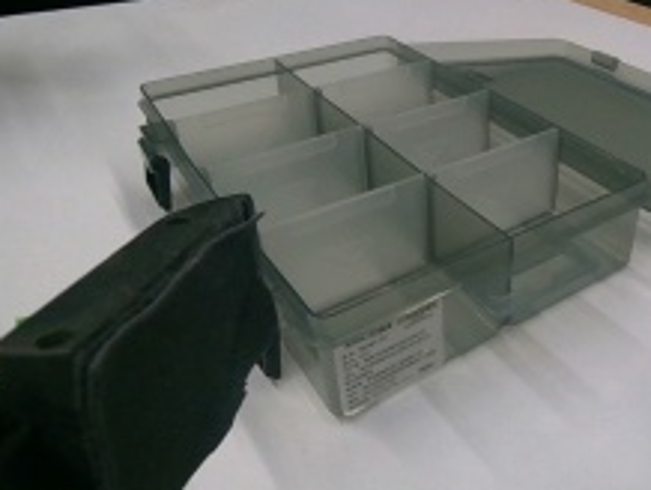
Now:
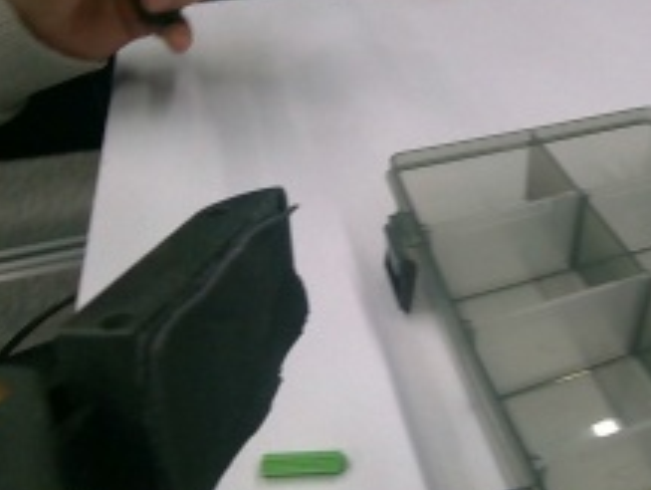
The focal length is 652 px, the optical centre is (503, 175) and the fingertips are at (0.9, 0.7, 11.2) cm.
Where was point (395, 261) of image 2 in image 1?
[150, 165]
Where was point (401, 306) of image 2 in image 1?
[161, 202]
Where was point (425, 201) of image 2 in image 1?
[180, 119]
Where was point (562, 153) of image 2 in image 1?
[310, 78]
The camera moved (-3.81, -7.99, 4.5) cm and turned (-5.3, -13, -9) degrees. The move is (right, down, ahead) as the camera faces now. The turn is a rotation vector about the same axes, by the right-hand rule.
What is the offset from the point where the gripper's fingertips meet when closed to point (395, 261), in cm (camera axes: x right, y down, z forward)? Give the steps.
Same point in image 1: (150, 165)
Lens distortion: small
Without the rotation = (150, 165) rotated by (5.3, 13, 9) degrees = (330, 68)
Disparity in y = 68 - 261 = -193 px
Pixels from centre = 68 - 175 = -107 px
Depth = (focal length * move down - pixels from centre * move ahead) / disparity = (652 * (-7.99) - (-107) * 4.5) / (-193) = (-5209.48 - (-481.5)) / (-193) = -4727.98 / (-193) = 24.5 cm
Right of the camera = (x - centre x) * depth / focal length = (395 - 503) * 24.5 / 652 = -4.1 cm
Down from the camera = (y - centre y) * depth / focal length = (261 - 175) * 24.5 / 652 = 3.2 cm
From the fingertips = (right, down, depth) - fingertips = (-4.1, 3.2, 24.5) - (0.9, 0.7, 11.2) = (-5.0, 2.5, 13.3) cm
Between the fingers? no
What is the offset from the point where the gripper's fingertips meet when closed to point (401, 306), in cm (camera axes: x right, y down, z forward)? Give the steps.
Same point in image 1: (161, 202)
Lens distortion: small
Without the rotation = (161, 202) rotated by (5.3, 13, 9) degrees = (335, 103)
Disparity in y = 103 - 306 = -203 px
Pixels from centre = 103 - 175 = -72 px
Depth = (focal length * move down - pixels from centre * move ahead) / disparity = (652 * (-7.99) - (-72) * 4.5) / (-203) = (-5209.48 - (-324)) / (-203) = -4885.48 / (-203) = 24.1 cm
Right of the camera = (x - centre x) * depth / focal length = (401 - 503) * 24.1 / 652 = -3.8 cm
Down from the camera = (y - centre y) * depth / focal length = (306 - 175) * 24.1 / 652 = 4.8 cm
From the fingertips = (right, down, depth) - fingertips = (-3.8, 4.8, 24.1) - (0.9, 0.7, 11.2) = (-4.7, 4.1, 12.9) cm
Between the fingers? no
